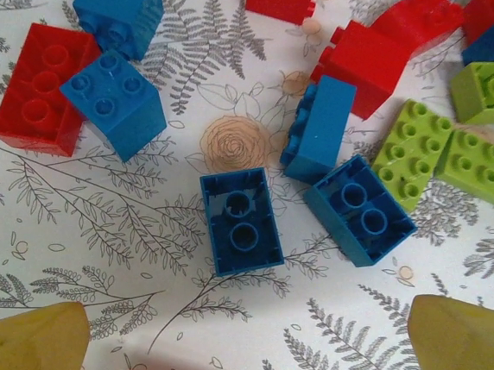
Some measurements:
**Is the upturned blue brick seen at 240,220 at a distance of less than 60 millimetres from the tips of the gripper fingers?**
no

